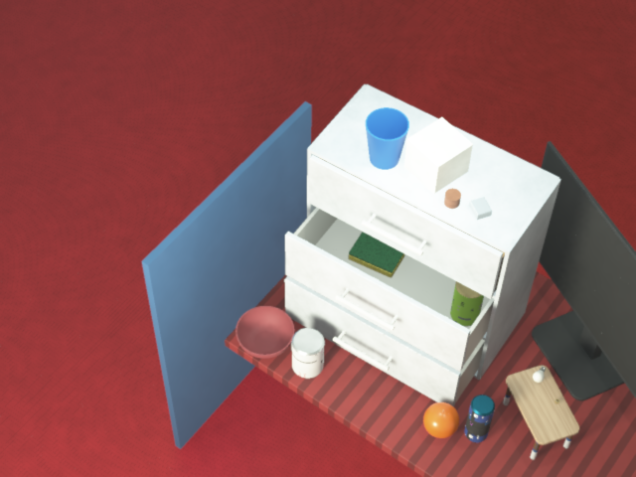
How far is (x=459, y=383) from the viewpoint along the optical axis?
8.884ft

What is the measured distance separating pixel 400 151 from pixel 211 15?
238.7 cm

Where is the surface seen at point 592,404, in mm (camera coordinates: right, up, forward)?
(633, -384, 2794)

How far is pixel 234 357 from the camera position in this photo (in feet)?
11.805

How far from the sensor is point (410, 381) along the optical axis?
278.5 centimetres

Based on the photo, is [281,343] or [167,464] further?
[167,464]

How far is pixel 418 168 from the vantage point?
250.3 cm

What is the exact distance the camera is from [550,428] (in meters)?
2.646

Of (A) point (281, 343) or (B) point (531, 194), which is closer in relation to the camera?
(B) point (531, 194)

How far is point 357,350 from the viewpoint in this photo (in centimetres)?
276.6

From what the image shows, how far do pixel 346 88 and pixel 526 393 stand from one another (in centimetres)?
204.0

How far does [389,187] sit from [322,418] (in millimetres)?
1340

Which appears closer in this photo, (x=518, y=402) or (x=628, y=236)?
(x=518, y=402)

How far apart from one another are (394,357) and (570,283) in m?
0.444

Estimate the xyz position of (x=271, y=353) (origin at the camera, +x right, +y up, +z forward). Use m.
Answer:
(-0.109, -0.271, 2.859)

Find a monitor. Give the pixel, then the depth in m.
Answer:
[589,288], 2.712 m

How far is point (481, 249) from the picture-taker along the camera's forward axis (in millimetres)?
2448

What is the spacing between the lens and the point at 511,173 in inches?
100.08

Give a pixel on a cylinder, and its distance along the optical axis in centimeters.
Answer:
[452, 198], 246.6 centimeters
